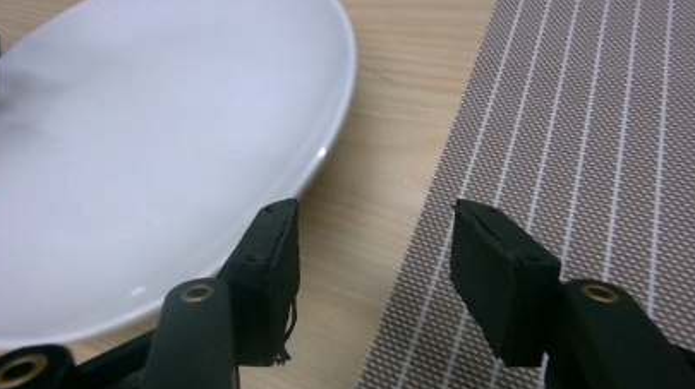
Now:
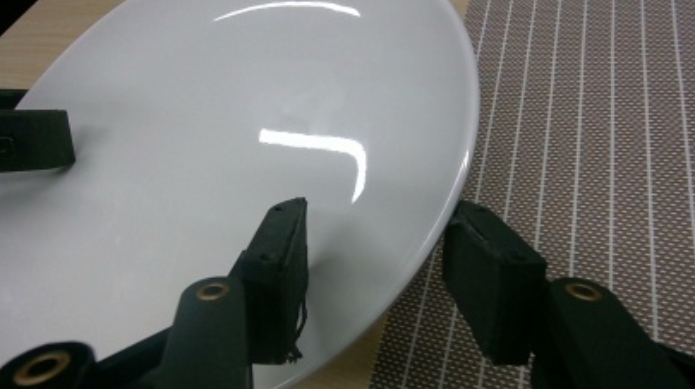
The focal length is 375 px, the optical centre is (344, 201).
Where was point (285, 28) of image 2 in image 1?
out of view
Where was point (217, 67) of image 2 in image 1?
out of view
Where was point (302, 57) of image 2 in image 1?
out of view
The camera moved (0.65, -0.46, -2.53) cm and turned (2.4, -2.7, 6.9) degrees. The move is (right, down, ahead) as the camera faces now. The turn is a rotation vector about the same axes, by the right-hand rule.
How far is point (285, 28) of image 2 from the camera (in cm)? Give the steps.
Same point in image 1: out of view, so can't triangulate
Depth ≈ 16.1 cm
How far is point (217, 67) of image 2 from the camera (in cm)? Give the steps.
Same point in image 1: out of view, so can't triangulate
Depth ≈ 16.9 cm
